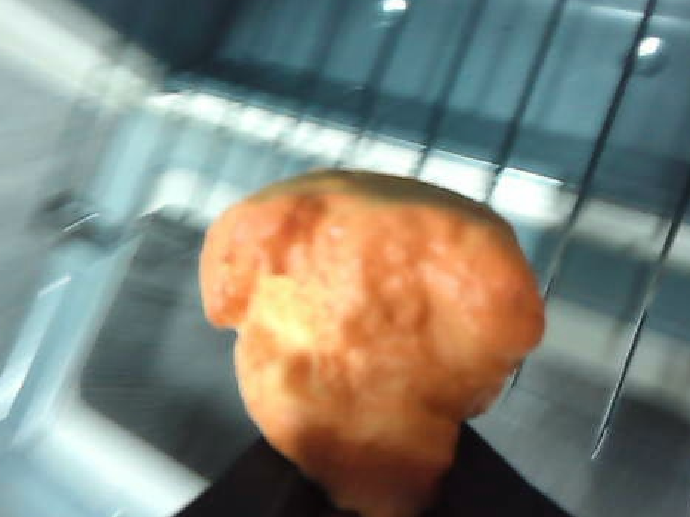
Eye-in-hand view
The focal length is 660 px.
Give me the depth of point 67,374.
33.5 centimetres
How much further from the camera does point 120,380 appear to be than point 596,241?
9.4 centimetres
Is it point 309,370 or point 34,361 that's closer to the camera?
point 309,370
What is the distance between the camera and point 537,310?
8.5 centimetres
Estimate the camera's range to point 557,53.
23.4 centimetres
